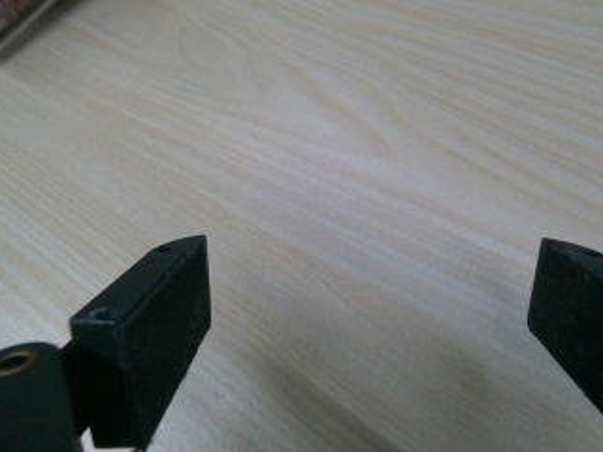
How far off is the spot at x=142, y=142 from whoever took this picture in centimeters? Write numbers in words.
Sixteen centimetres

Identify whichever of the spot at x=594, y=247 and the spot at x=153, y=138 lies farther from the camera.
The spot at x=153, y=138

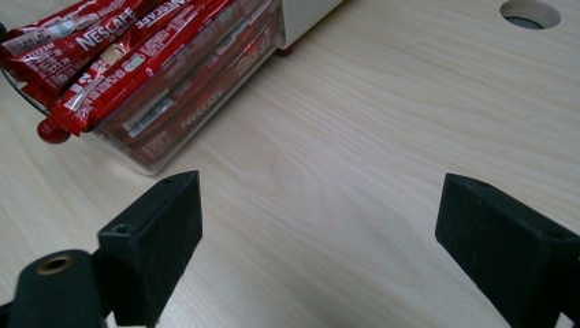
How far off is the spot at x=401, y=166 from whoever took this picture in centimeters? Write numbers in words.
Twenty centimetres

Identify whichever of the spot at x=484, y=92 and the spot at x=413, y=204 lies farther from the camera.
The spot at x=484, y=92

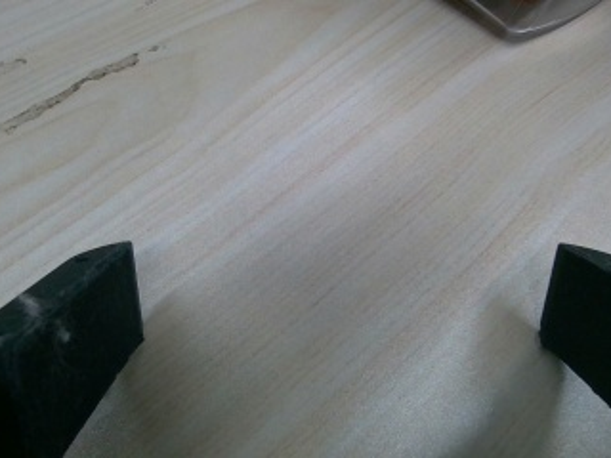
How far off is the spot at x=184, y=58 from whoever took this picture in centimeters? Write numbers in words.
Fourteen centimetres

Identify whichever of the spot at x=113, y=439 and the spot at x=394, y=48 lies farther from the camera.
The spot at x=394, y=48

